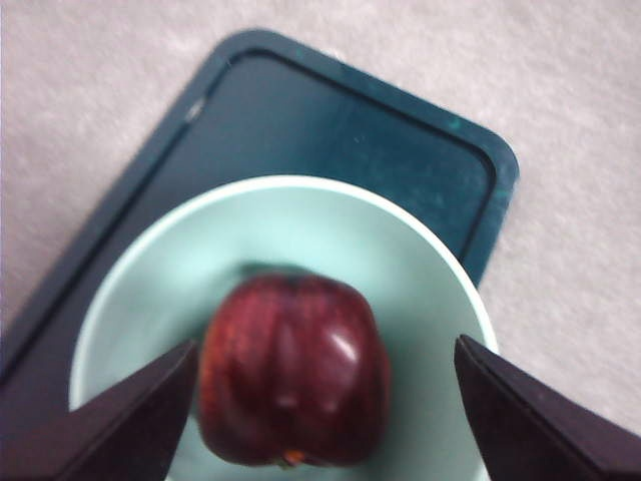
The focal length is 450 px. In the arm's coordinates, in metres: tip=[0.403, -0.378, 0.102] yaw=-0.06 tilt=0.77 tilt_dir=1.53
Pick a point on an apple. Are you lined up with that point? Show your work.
Apple: at (294, 373)
Where the gripper would land, going straight down: (332, 359)
Offset right in the image ≈ -0.012 m
Offset up in the image ≈ -0.004 m
Image right, in the arm's axes = (cos(yaw), sin(yaw)) = (cos(-0.06), sin(-0.06)) = (0.998, -0.060)
Image up, in the arm's axes = (-sin(yaw), cos(yaw)) = (0.060, 0.998)
Move = offset right * image right + offset up * image up = -0.012 * (0.998, -0.060) + (-0.004) * (0.060, 0.998) = (-0.012, -0.003) m
Target = tip + move = (0.403, -0.378) + (-0.012, -0.003) = (0.391, -0.381) m
Length of the move = sqrt((-0.012)^2 + (-0.003)^2) = 0.012 m
Lined up (within 0.02 m)? 0.012 < 0.02, so yes
